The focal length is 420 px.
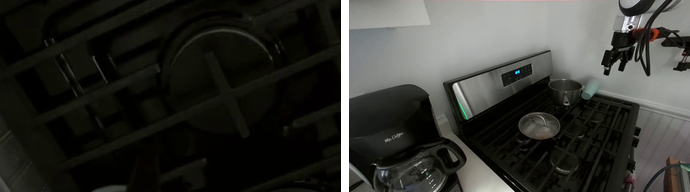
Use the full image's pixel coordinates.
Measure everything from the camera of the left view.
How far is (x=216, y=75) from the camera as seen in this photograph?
0.372m

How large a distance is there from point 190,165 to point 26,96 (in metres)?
0.164

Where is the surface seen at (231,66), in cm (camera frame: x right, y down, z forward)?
(5.7, -2.8, 39.5)

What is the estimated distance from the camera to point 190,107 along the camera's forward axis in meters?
0.382

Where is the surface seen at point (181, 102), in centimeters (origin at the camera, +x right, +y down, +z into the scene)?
(1.2, 0.6, 41.5)

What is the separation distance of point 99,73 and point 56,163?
0.312 feet

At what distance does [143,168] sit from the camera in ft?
0.451

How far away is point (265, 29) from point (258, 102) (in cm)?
6.9

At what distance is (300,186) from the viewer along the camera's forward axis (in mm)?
402

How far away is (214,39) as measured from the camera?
39.1cm

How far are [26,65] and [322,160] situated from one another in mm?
284

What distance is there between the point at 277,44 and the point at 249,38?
1.13 inches

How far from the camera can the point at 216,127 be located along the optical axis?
1.371 ft

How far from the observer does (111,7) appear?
0.381 m

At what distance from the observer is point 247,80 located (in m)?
0.388

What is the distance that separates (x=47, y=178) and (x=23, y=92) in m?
0.086

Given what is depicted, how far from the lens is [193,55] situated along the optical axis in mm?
400

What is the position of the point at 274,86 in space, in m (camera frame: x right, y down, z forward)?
(0.097, -0.009, 0.390)
